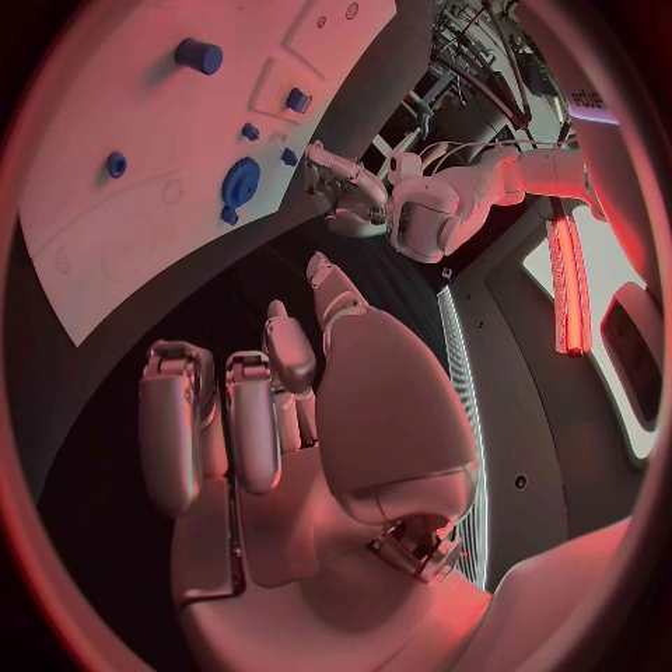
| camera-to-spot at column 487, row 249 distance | 230.9 centimetres |
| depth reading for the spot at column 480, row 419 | 124.5 centimetres |
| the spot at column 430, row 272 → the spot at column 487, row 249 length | 105.2 centimetres |
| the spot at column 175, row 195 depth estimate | 13.3 centimetres |
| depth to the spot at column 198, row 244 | 21.7 centimetres |
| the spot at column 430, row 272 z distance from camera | 284.5 centimetres |
